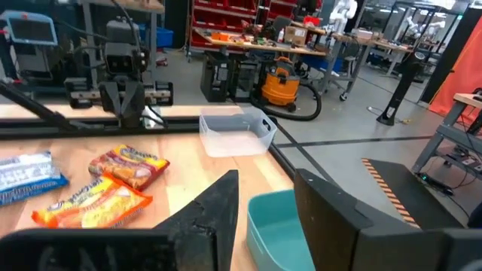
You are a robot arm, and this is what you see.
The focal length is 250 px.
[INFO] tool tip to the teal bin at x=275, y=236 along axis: 10.2 in
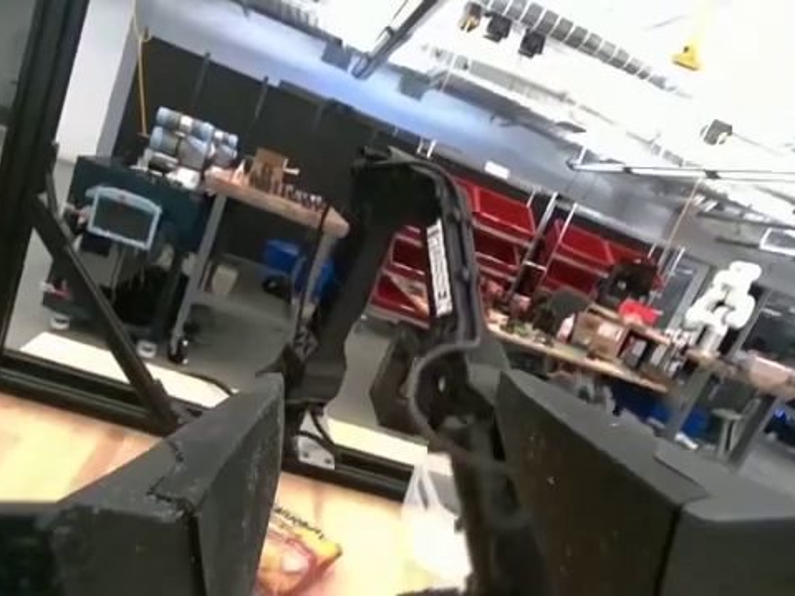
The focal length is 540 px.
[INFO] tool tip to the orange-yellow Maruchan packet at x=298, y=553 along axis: 11.0 in
